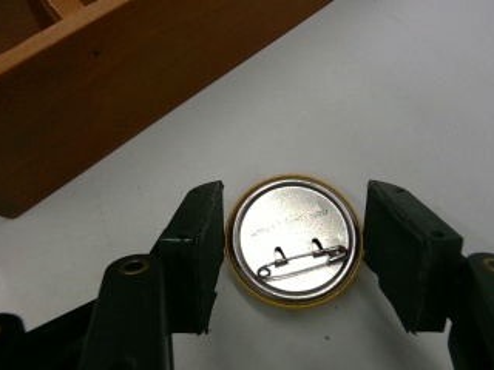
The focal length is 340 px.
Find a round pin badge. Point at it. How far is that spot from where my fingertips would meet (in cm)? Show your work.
Where the fingertips would meet: at (292, 210), depth ≈ 11.2 cm
Round pin badge: at (292, 235), depth ≈ 9.2 cm
Forward = object depth − fingertip depth = 9.2 − 11.2 = -2.0 cm
Right of the fingertips ≈ -0.2 cm
Down from the fingertips ≈ 0.5 cm
Total distance = √(forward² + right² + down²) = √((-2.0)² + (-0.2)² + 0.5²) = 2.1 cm
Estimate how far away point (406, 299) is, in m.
0.07
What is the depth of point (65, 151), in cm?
12.1
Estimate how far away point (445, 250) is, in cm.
6.5
